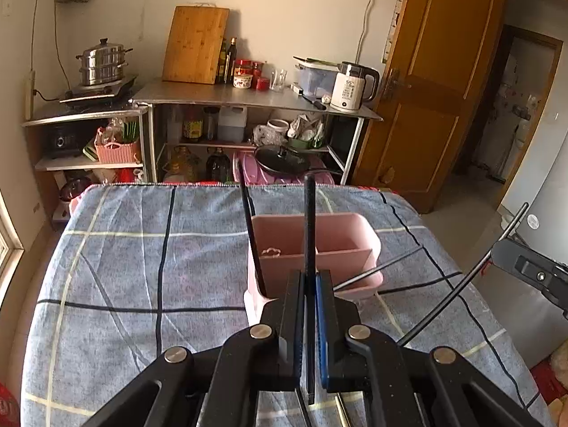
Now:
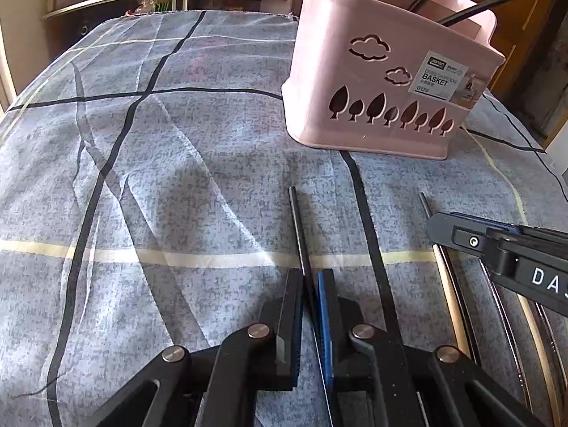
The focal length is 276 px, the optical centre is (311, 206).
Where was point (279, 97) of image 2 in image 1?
[243, 308]
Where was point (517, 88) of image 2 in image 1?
[468, 145]
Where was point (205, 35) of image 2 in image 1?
[180, 232]
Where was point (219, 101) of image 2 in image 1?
[208, 321]
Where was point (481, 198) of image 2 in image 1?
hidden
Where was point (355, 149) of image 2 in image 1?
hidden
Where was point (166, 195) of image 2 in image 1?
hidden
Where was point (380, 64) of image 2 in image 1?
hidden
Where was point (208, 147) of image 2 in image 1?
hidden
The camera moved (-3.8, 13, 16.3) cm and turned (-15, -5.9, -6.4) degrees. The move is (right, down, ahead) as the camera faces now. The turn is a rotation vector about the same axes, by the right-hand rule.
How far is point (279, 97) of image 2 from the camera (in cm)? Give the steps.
In image 1: (243, 308)
Lens distortion: too large to triangulate
Depth by eye ≈ 22.2 cm
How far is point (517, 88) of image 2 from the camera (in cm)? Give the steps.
In image 1: (468, 145)
Lens distortion: too large to triangulate
Depth by eye ≈ 225.0 cm
